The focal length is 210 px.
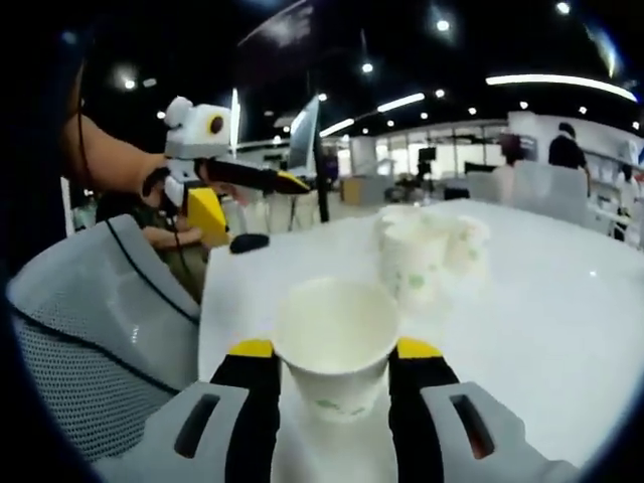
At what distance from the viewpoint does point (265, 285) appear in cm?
29.7

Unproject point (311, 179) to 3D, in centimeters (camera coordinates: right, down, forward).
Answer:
(-6.0, -18.2, 57.8)

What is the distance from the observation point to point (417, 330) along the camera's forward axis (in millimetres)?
184

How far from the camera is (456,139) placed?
415.6 cm

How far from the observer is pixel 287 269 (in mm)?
349

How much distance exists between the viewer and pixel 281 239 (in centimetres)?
51.0

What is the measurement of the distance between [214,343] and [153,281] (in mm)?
111

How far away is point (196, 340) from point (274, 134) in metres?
6.166

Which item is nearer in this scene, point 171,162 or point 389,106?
point 171,162

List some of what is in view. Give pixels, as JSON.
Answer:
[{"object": "held cup", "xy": [337, 348]}]

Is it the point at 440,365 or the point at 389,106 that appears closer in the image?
the point at 440,365

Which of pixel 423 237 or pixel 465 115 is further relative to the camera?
pixel 465 115

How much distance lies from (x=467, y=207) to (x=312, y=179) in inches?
26.43

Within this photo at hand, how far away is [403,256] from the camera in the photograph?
0.212 m

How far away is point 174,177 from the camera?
145 mm

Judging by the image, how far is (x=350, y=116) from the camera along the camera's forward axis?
190.10 inches

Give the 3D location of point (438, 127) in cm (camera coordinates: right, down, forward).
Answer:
(269.4, -299.8, 437.5)

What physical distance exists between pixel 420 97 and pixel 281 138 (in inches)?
150.17
